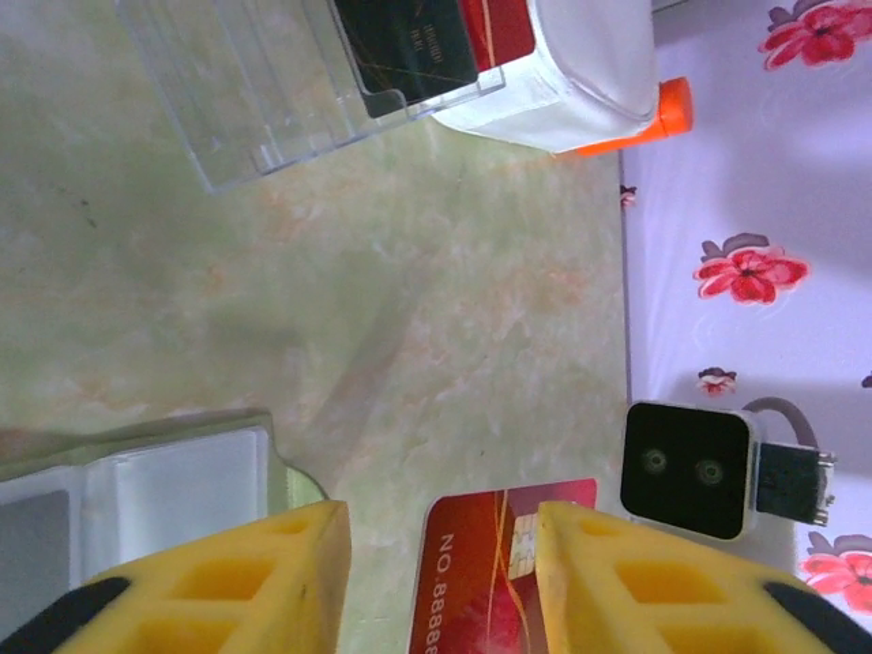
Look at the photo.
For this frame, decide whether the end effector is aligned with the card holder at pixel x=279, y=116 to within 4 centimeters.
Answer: No
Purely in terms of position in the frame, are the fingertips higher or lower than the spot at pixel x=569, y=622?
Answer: Higher
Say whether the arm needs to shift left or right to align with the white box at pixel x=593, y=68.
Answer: right
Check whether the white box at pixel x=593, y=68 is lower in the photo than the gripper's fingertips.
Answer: No
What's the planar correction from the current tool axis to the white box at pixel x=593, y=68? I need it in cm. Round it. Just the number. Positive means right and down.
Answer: [10, -5]
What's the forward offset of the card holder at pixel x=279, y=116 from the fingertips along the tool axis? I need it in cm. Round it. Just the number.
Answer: 21
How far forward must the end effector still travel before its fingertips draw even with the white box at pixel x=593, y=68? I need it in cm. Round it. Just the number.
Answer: 33
